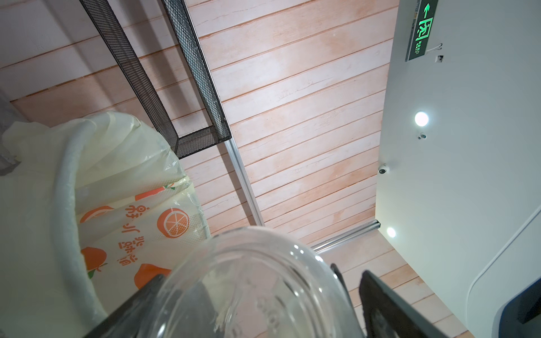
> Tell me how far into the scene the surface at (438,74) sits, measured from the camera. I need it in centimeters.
149.4 centimeters
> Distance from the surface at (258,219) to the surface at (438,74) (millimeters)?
1831 millimeters
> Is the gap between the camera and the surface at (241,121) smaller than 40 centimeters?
no
